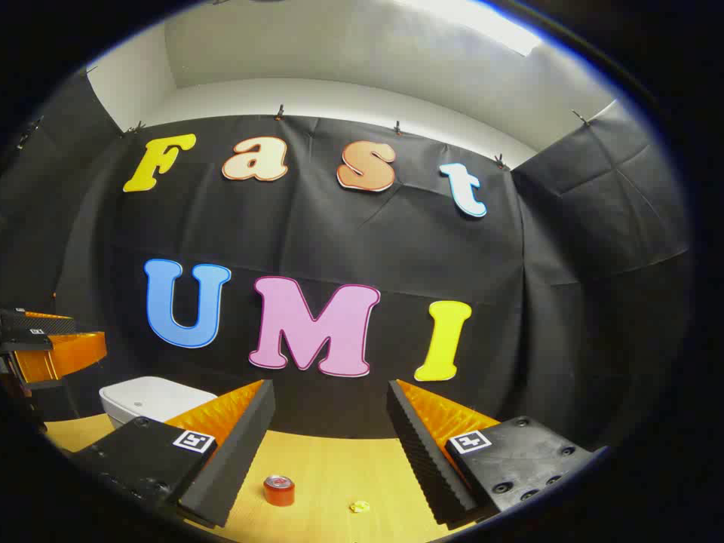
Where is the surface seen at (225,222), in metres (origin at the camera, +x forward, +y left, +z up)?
(0.643, 0.420, 0.181)

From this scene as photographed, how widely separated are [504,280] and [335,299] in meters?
0.645

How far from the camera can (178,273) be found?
575 millimetres

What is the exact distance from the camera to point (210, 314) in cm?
59.1

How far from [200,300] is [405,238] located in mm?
667

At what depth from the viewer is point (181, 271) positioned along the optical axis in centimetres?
58.2

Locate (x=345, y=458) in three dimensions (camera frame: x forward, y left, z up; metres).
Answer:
(0.532, 0.018, -0.663)

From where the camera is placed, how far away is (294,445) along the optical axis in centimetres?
56.1

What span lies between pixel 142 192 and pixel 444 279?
106.8 centimetres

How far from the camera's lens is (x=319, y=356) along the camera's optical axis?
2.100ft

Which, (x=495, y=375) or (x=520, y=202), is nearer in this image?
(x=495, y=375)

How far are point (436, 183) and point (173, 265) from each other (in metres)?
0.964

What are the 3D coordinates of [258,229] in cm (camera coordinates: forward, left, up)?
(66.0, 30.7, 14.6)

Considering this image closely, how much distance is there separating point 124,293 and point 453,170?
1.318 meters

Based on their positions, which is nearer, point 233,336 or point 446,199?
point 233,336

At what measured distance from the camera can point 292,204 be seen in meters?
0.689

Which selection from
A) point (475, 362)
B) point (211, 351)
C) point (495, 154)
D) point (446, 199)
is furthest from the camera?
point (495, 154)

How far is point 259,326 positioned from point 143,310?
1.333 ft

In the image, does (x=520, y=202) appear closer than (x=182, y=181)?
No

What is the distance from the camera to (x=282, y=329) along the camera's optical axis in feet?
2.057

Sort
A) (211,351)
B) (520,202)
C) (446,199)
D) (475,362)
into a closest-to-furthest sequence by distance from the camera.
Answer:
(211,351) → (475,362) → (446,199) → (520,202)

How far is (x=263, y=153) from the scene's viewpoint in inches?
27.93

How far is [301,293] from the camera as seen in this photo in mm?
649
